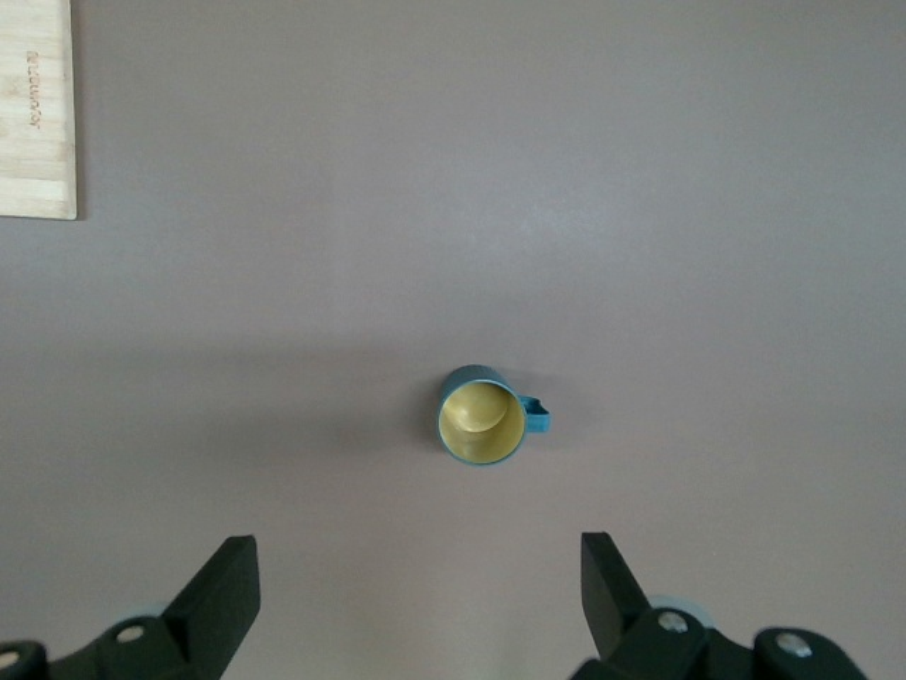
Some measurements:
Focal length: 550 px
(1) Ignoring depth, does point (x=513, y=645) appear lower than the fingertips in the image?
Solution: Yes.
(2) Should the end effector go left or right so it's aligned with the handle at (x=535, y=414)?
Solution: right
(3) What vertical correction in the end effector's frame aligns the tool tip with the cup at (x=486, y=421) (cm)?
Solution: down 7.5
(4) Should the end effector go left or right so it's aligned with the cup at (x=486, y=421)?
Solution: right
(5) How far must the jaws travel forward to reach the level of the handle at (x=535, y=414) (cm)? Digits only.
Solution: 36.4
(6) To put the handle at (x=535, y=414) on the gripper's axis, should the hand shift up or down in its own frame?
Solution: down
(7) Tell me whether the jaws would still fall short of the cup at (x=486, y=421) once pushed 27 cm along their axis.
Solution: Yes.
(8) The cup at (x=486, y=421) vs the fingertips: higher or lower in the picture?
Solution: Higher.
